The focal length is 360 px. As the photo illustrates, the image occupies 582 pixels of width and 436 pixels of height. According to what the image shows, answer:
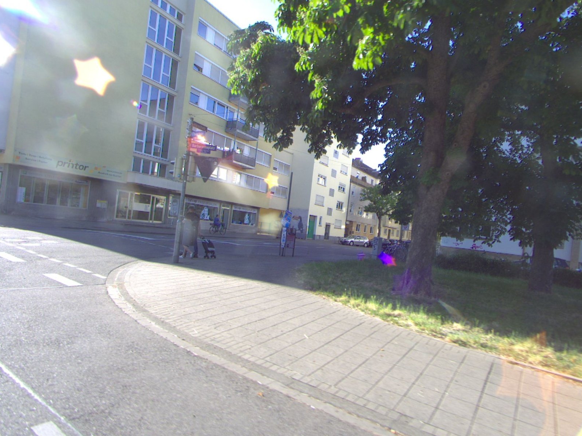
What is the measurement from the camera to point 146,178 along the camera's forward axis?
29.1 m

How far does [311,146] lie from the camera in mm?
11776

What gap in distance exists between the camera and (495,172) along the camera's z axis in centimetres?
1511

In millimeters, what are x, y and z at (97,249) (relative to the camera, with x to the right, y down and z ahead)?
(-6133, 957, 11820)

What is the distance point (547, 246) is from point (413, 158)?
5.63m

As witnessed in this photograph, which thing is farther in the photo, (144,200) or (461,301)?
(144,200)

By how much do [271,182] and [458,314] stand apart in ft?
134

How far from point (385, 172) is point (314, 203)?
1315 inches

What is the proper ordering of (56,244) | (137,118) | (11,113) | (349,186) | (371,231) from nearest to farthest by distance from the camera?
1. (56,244)
2. (11,113)
3. (137,118)
4. (349,186)
5. (371,231)

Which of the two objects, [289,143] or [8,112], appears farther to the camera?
[8,112]

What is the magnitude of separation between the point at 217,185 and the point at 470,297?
3047 cm

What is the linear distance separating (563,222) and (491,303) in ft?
15.9

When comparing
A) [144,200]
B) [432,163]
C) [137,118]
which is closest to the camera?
[432,163]

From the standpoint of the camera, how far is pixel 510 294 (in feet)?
35.9

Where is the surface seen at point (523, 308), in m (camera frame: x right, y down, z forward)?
(5.87, 2.19, 8.67)

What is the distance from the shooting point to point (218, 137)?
36673 millimetres

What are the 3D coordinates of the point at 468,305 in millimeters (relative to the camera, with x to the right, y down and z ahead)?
(3901, 1857, 7626)

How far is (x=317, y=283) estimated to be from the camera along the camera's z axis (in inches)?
324

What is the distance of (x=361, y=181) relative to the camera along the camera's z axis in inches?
2454

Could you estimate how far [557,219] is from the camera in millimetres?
11263

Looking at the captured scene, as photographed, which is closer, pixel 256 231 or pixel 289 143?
pixel 289 143

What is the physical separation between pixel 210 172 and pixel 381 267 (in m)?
8.82

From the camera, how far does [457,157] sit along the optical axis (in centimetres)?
772
